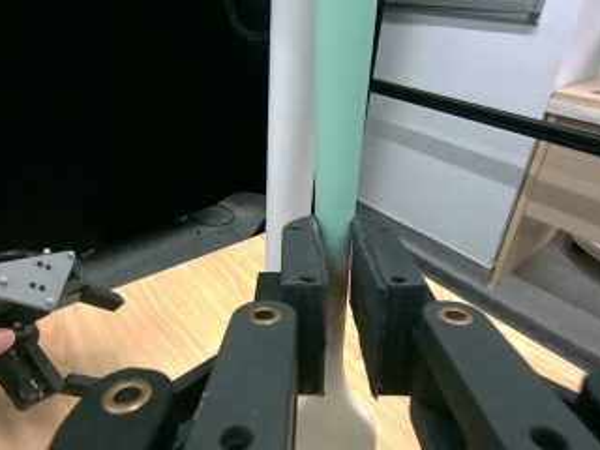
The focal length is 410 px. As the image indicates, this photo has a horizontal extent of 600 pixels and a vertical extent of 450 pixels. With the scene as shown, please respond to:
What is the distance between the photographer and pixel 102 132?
4.477 ft

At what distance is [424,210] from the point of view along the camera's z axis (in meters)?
1.666

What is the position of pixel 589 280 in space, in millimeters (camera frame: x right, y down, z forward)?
(1131, 217, 1581)

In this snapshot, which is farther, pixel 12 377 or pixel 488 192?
pixel 488 192

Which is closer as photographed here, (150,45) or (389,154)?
(150,45)

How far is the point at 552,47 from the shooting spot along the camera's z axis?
115.9cm

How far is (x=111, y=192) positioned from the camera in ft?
4.860

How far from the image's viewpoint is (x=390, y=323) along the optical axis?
7.7 cm

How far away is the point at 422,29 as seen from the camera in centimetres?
143.8

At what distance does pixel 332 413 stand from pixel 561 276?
5.874ft

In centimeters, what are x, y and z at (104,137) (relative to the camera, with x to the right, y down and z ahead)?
(-66.6, -29.6, 137.6)

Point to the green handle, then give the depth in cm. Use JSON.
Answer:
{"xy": [344, 113], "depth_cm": 8.4}

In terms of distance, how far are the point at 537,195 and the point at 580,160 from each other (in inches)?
6.68

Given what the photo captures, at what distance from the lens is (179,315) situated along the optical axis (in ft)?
1.731

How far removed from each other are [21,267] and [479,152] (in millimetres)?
1418

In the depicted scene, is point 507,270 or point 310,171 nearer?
point 310,171

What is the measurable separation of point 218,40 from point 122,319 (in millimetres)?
1276

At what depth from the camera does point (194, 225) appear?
72.19 inches
